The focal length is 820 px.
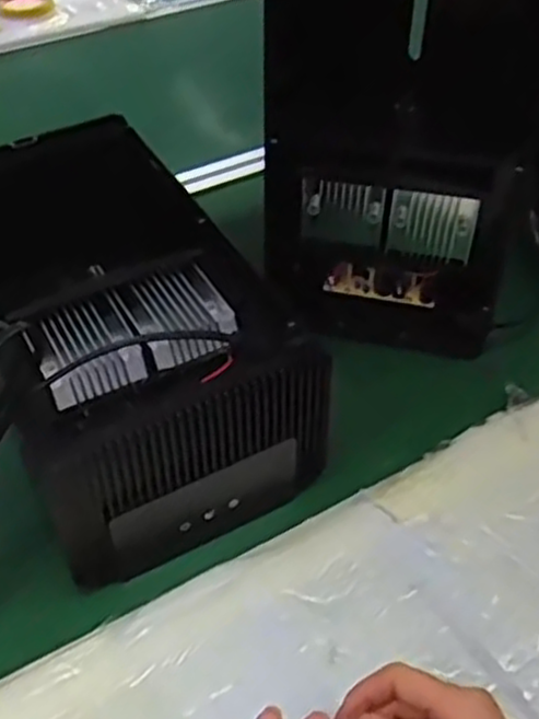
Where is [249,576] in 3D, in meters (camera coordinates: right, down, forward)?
(-0.013, 0.142, 0.549)

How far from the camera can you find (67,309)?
0.575 m

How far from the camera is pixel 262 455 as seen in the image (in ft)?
1.817

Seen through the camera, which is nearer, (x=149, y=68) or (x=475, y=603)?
(x=475, y=603)

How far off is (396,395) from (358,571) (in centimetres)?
16.0

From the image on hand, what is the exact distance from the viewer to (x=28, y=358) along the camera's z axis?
1.732 feet

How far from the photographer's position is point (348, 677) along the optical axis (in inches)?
19.87

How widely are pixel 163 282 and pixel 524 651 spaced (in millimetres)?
340

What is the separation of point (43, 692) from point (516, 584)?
30.6 centimetres

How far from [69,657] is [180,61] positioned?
2.480ft

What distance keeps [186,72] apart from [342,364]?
0.547 metres

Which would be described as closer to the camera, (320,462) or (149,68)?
(320,462)

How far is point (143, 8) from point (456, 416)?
894mm

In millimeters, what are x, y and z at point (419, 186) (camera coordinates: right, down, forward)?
(117, -135, 634)

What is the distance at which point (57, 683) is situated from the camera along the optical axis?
1.633 ft

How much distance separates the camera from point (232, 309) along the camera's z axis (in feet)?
1.900

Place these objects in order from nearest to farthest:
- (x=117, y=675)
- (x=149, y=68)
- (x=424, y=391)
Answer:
(x=117, y=675) < (x=424, y=391) < (x=149, y=68)

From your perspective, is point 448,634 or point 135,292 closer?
point 448,634

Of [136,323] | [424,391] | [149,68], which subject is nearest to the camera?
[136,323]

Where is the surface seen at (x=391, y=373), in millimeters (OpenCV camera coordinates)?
(98, 11, 662)

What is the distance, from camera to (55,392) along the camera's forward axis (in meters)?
0.542

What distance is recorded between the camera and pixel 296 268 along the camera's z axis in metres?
0.717

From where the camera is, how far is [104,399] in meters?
0.534
